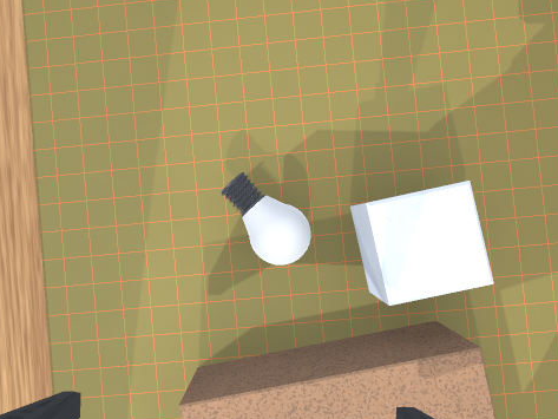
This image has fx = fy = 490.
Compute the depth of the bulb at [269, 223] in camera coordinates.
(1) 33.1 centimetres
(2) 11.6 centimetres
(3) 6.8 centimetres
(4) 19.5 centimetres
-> 4
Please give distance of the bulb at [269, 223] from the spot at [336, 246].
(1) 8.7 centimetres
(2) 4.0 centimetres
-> 2
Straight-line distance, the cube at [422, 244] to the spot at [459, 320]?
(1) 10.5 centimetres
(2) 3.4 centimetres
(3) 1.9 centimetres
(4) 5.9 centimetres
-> 4
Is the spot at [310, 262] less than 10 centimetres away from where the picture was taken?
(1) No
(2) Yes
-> 1
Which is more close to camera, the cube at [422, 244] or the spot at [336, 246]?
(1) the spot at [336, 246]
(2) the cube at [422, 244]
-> 2
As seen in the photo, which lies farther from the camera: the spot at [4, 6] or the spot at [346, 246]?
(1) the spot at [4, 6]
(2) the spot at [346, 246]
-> 1
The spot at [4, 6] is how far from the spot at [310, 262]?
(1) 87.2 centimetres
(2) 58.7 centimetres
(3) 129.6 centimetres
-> 1
